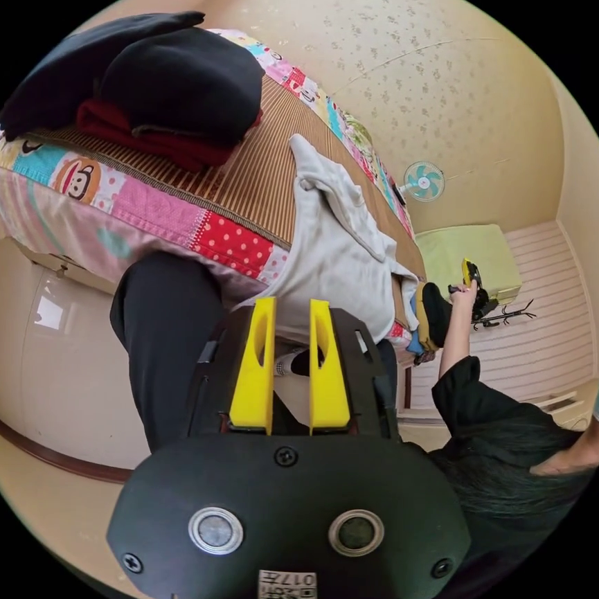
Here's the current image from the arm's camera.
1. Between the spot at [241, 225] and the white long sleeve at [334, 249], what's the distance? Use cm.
~28.4cm
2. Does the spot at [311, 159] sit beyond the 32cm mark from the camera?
yes
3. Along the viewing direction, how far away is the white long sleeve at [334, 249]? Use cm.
~54.2cm
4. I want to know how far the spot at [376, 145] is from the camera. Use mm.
~1744mm
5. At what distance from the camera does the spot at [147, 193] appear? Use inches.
~9.4in
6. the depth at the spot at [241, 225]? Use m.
~0.350m
